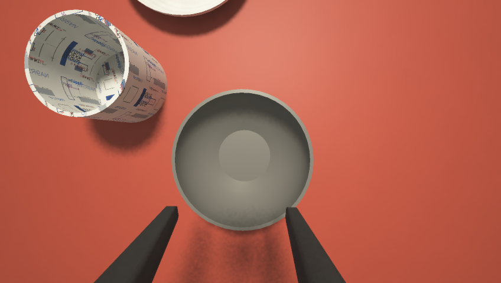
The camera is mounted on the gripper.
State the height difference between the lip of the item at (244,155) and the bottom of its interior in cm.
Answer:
~4.3 cm
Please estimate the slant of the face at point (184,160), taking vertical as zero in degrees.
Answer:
~23°
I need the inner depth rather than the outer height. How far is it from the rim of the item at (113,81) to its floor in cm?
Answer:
~6.6 cm
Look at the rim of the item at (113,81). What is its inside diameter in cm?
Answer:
~7.5 cm
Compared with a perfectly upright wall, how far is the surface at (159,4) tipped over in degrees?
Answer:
~57°
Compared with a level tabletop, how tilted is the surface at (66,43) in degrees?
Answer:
~90°
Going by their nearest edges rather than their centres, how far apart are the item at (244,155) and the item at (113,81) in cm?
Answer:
~4.4 cm
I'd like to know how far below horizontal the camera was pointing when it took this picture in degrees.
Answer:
~88°
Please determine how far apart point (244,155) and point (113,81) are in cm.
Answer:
~16.5 cm
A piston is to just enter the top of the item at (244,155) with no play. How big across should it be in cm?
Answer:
~11.9 cm
